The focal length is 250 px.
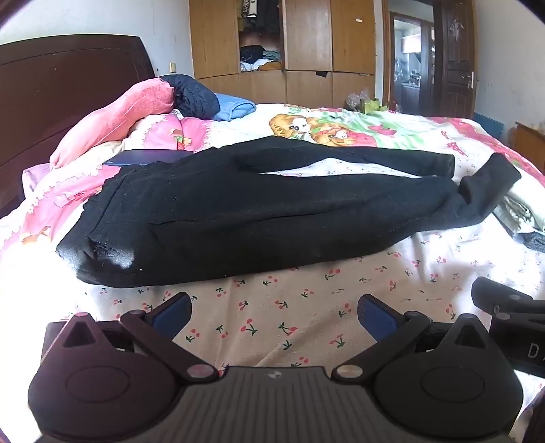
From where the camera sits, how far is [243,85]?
2.046 meters

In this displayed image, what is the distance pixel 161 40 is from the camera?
4.344ft

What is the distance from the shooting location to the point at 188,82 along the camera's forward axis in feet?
2.648

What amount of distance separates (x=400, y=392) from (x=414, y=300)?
18.9 centimetres

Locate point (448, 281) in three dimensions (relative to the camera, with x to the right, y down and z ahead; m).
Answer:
(0.185, 0.050, 0.220)

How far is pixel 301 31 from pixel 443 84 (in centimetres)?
185.2

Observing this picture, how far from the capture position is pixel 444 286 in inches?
8.55

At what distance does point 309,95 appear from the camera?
2.057 metres

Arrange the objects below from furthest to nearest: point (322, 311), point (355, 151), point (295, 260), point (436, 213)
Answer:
point (355, 151) → point (436, 213) → point (295, 260) → point (322, 311)

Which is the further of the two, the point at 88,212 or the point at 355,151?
the point at 355,151

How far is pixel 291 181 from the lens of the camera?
379 mm

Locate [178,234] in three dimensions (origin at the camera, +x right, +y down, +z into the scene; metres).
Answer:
(-0.099, 0.000, 0.251)

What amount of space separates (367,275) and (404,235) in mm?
91

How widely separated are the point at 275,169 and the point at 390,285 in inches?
11.86

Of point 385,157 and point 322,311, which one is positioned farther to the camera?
point 385,157

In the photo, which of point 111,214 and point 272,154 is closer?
point 111,214

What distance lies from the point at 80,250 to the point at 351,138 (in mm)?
673

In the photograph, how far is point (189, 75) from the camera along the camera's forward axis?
6.239 feet

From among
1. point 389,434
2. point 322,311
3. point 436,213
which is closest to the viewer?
point 389,434

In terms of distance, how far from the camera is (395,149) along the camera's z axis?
0.503 metres

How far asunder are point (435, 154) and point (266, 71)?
6.663 ft

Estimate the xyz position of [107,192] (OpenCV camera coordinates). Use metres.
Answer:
(-0.265, -0.067, 0.336)

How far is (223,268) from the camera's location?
8.98 inches
